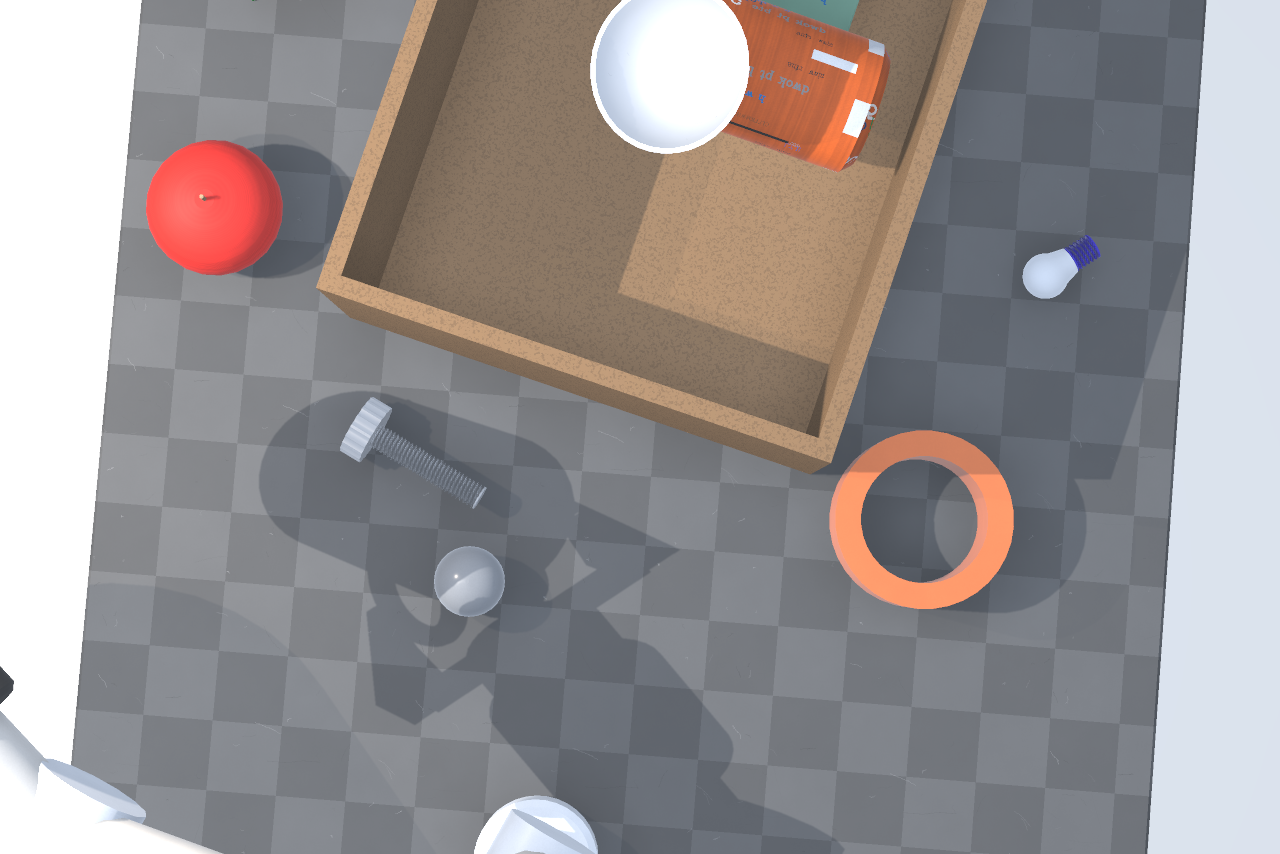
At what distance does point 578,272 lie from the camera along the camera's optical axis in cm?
159.1

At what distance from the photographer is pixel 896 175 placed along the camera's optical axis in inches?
60.93

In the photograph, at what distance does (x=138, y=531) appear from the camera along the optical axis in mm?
1585

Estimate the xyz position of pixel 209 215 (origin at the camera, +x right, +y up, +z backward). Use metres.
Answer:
(-0.254, 0.125, -1.521)

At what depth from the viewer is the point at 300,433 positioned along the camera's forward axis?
5.210 feet

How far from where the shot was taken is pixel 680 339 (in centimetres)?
158.9

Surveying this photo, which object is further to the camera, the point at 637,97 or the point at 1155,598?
the point at 1155,598

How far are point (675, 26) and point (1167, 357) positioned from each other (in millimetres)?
377

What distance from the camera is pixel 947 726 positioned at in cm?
157.9

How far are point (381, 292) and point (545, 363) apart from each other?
9.9cm

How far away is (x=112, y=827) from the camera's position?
1196 mm

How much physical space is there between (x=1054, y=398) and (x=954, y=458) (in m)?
0.092

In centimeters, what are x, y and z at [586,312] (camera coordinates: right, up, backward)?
(-3.3, 7.1, -158.9)

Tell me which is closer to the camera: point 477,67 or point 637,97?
point 637,97

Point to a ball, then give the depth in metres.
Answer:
[469, 581], 1.540 metres

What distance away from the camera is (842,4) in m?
1.532

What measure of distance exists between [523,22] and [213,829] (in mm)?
532
